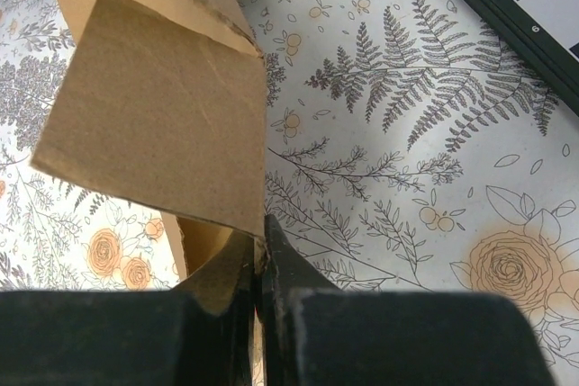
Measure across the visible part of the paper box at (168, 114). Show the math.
Physical size ≈ 5.1 cm
Edge pixels: (51, 112), (264, 116)
Apparent size = √((264 − 51)² + (116 − 112)²) = 213 px
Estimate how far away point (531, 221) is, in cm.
19.7
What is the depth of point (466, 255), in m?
0.208
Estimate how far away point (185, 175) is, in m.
0.083
